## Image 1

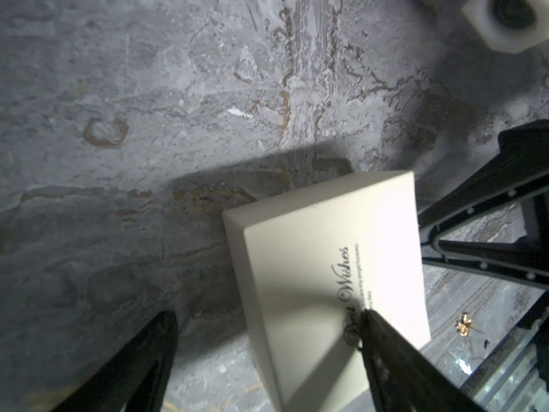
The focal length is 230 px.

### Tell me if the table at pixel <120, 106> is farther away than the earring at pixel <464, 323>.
No.

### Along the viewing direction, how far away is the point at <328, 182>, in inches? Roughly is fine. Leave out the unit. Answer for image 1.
4

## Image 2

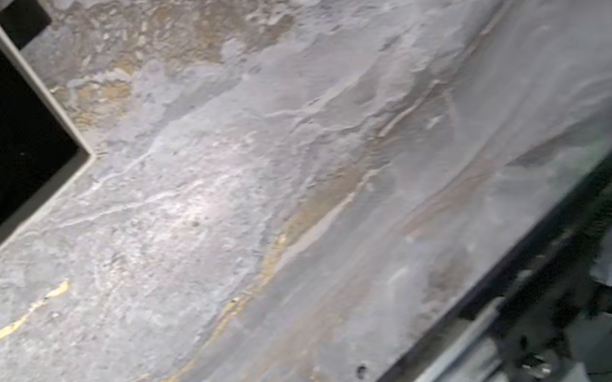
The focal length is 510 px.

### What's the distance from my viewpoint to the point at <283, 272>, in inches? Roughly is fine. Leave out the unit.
9

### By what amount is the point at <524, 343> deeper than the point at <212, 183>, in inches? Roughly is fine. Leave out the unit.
5

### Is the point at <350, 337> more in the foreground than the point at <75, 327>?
No.

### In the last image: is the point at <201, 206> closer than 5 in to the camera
No.

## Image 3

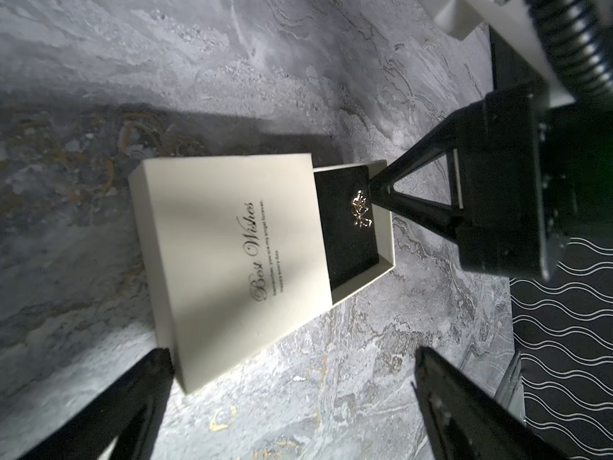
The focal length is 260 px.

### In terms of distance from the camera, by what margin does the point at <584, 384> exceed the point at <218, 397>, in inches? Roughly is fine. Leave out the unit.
16

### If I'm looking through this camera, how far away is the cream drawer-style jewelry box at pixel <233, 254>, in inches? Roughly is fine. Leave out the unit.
4

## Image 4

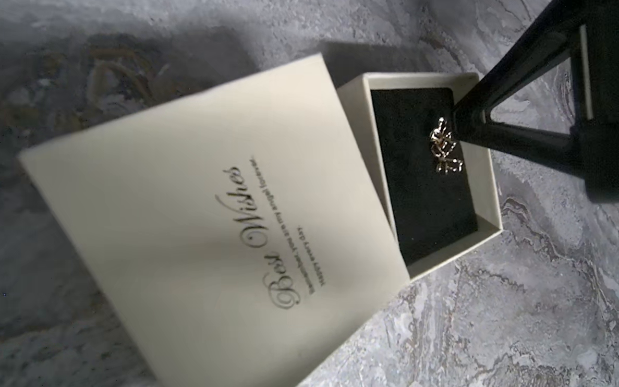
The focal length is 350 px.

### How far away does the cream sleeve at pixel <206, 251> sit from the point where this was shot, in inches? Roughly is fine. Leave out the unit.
3

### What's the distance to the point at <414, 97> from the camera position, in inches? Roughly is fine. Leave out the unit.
6

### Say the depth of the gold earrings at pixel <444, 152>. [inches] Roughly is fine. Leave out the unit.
7

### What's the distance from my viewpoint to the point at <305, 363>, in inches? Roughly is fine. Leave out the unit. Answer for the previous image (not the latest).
7

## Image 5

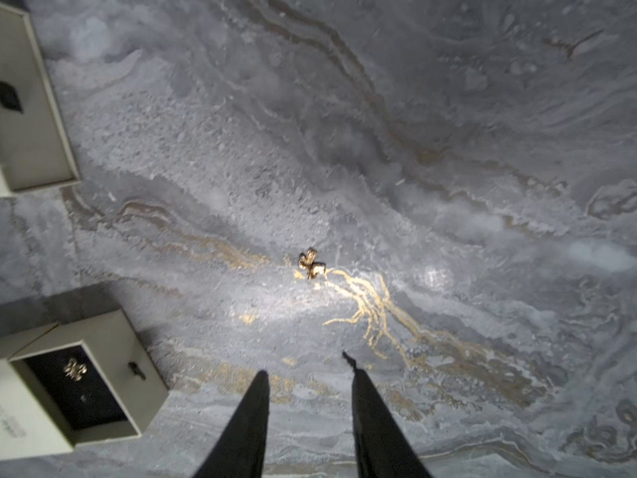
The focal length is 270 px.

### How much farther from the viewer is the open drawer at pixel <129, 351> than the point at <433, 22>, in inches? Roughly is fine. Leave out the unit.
3

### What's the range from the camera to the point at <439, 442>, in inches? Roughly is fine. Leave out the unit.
8

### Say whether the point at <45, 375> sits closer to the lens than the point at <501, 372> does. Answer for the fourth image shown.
Yes.

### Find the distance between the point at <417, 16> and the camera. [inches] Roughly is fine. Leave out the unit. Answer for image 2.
9

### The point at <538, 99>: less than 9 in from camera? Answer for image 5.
Yes.

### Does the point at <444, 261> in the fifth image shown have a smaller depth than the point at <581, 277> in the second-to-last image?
Yes.

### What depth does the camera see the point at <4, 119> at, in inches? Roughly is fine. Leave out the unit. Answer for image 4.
4

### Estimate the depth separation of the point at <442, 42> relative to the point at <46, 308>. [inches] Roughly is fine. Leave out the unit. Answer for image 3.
11

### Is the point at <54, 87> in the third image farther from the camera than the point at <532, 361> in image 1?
No.

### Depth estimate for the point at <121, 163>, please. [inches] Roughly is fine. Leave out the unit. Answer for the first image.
3

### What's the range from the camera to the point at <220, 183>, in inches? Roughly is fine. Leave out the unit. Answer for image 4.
4

